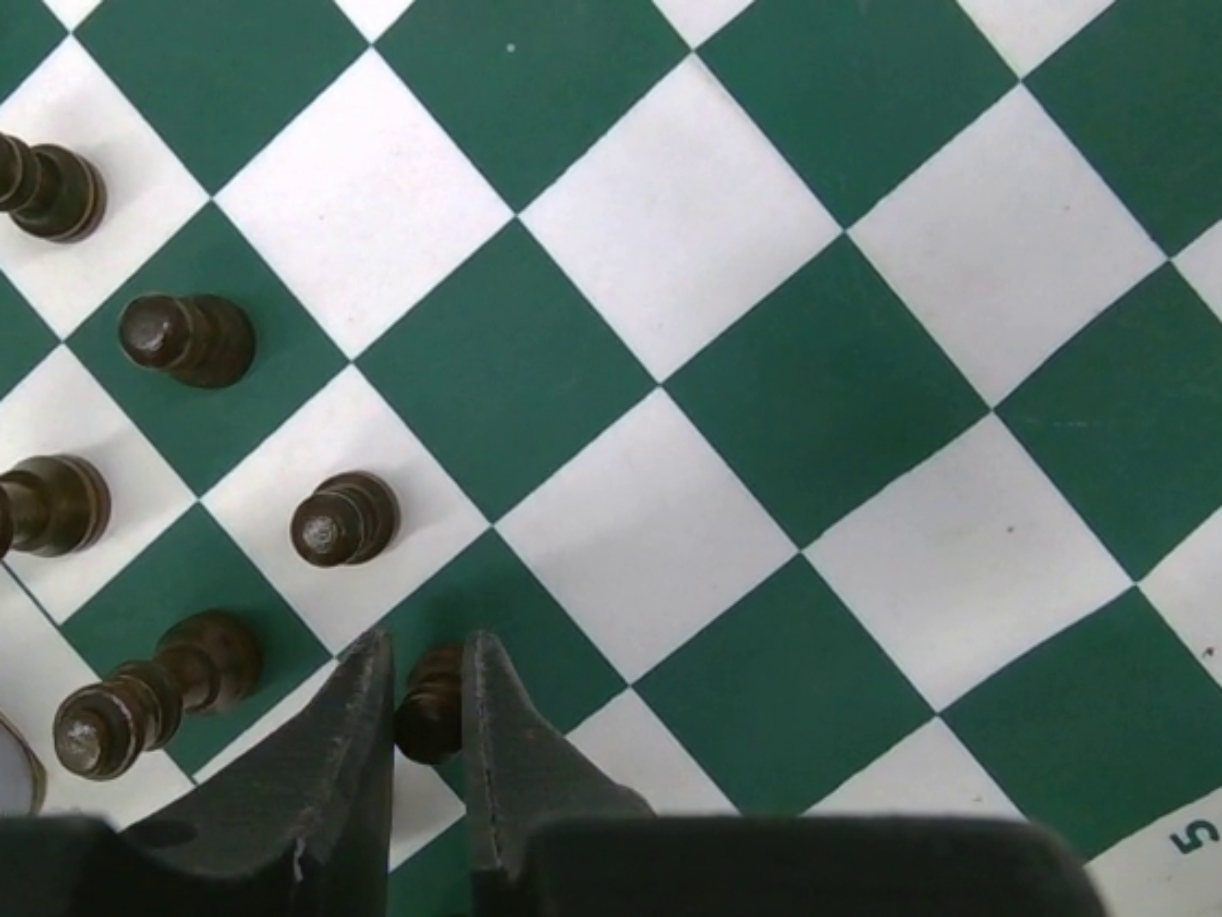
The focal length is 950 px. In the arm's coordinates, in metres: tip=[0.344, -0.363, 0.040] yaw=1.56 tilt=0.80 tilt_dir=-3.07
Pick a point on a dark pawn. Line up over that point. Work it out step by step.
Dark pawn: pixel (428, 708)
Going straight down, the gripper lands at: (444, 632)
Gap right in the image ~ 0.001 m
Gap up in the image ~ -0.007 m
Image right, in the arm's axes = (cos(yaw), sin(yaw)) = (cos(1.56), sin(1.56)) = (0.011, 1.000)
Image up, in the arm's axes = (-sin(yaw), cos(yaw)) = (-1.000, 0.011)
Move = gap right * image right + gap up * image up = 0.001 * (0.011, 1.000) + (-0.007) * (-1.000, 0.011) = (0.007, 0.001) m
Target = tip + move = (0.344, -0.363) + (0.007, 0.001) = (0.351, -0.362) m
Length of the move = sqrt(0.007**2 + 0.001**2) = 0.007 m
Already lined up (within 0.02 m)? 0.007 < 0.02, so yes
